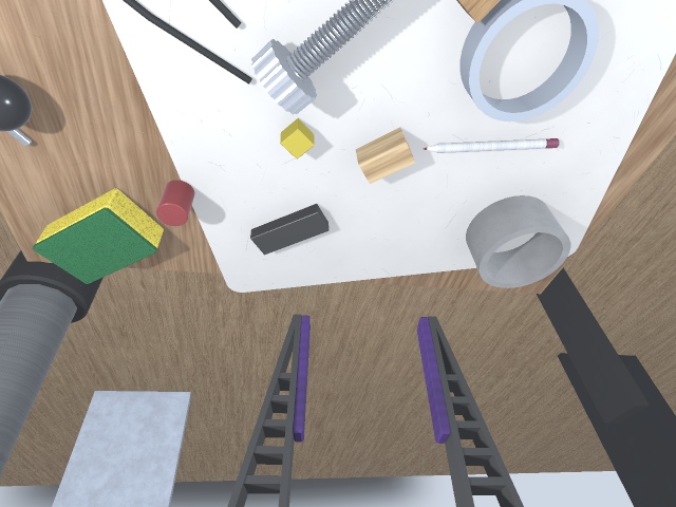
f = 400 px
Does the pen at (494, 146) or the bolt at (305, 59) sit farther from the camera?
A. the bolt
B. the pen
B. the pen
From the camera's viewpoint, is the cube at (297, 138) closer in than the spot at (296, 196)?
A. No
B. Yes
B. Yes
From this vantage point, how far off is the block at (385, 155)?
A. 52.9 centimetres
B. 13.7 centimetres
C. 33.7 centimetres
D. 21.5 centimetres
C. 33.7 centimetres
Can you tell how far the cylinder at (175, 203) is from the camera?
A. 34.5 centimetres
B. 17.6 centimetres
A. 34.5 centimetres
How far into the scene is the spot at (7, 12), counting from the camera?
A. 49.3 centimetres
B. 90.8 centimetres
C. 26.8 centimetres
C. 26.8 centimetres
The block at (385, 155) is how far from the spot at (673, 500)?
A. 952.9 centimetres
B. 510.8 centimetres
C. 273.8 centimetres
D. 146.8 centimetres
C. 273.8 centimetres
